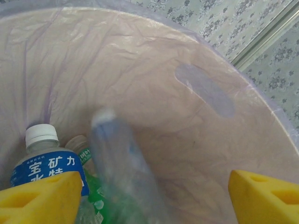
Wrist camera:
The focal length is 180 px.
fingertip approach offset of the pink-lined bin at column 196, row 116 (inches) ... 5.9
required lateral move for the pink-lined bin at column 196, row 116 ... right
